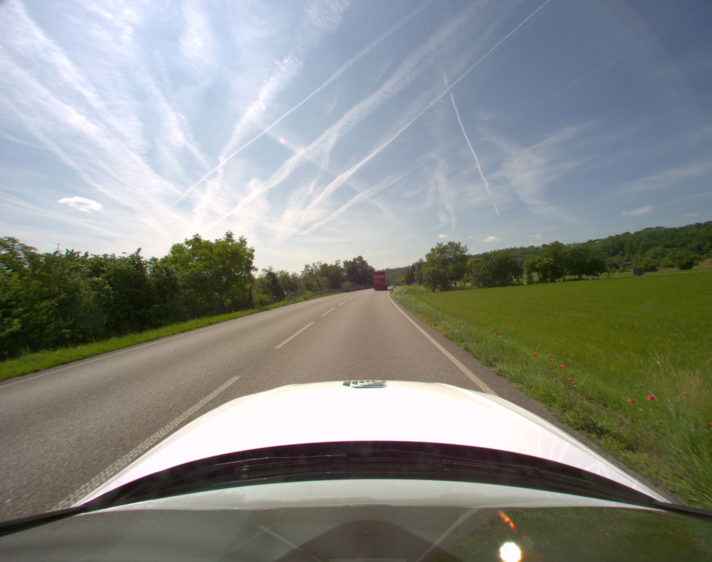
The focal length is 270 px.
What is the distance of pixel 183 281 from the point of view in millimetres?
14615

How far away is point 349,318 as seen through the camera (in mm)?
10931

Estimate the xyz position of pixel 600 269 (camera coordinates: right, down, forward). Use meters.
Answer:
(58.12, -2.30, 64.70)

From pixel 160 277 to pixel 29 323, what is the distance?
194 inches

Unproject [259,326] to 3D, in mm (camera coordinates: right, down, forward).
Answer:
(-3716, 1682, 9727)

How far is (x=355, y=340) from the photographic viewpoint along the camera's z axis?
274 inches

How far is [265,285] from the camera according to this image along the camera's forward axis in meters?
25.3

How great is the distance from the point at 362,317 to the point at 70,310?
9.89m

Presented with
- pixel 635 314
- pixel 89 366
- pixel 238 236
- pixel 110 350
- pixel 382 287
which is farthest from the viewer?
pixel 382 287

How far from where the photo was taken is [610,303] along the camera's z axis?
1850 cm

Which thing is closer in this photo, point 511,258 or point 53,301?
point 53,301

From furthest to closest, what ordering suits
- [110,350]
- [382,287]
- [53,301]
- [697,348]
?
1. [382,287]
2. [53,301]
3. [697,348]
4. [110,350]

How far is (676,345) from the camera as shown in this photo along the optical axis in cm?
848

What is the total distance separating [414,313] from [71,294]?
1263 cm

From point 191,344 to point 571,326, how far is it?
15.3 meters

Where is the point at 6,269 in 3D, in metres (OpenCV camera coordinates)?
(-10.56, -0.30, 7.93)

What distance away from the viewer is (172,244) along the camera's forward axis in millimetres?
18113

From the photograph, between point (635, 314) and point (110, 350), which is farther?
point (635, 314)

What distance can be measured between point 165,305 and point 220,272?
5.41 metres

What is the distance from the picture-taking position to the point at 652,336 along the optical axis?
30.9ft

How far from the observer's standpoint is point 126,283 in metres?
11.3

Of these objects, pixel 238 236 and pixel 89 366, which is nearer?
pixel 89 366

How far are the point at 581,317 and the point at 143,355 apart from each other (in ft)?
60.2
